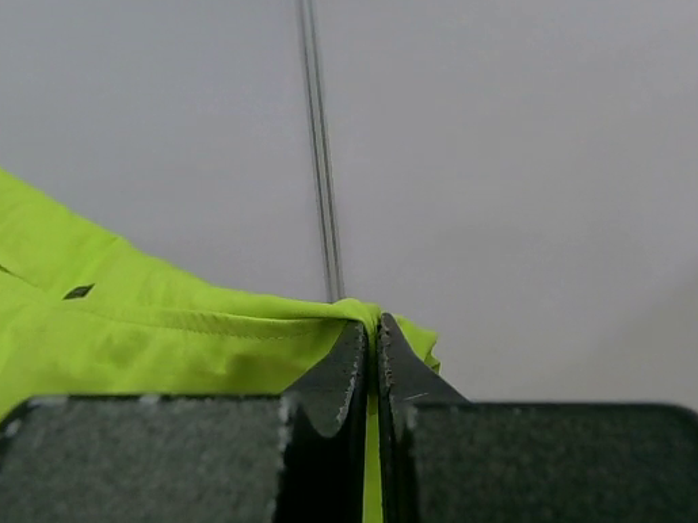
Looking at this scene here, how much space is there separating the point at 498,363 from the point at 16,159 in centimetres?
88.2

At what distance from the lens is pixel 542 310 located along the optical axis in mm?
921

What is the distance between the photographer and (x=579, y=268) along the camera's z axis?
851mm

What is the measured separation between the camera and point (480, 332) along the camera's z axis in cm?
102.8

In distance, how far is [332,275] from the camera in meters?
1.254

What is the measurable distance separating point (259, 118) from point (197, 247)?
284 mm

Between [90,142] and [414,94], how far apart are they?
557 millimetres

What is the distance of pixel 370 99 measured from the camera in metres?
1.039

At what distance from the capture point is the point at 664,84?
690 millimetres

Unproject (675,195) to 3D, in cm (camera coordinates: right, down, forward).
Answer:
(46.3, -9.3, 72.1)

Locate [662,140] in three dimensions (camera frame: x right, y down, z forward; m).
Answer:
(0.440, -0.170, 0.714)

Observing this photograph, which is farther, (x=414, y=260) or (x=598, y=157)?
(x=414, y=260)

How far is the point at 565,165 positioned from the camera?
81.7cm

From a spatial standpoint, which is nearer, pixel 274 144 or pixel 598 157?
pixel 598 157

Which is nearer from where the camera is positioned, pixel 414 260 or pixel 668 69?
pixel 668 69

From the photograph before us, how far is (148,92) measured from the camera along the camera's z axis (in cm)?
90.5

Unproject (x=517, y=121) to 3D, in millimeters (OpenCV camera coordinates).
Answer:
(276, -230, 850)

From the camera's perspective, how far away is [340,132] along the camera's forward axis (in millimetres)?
1120

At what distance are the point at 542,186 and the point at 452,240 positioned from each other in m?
0.214

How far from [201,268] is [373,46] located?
1.759 feet

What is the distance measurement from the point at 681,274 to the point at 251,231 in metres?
0.773
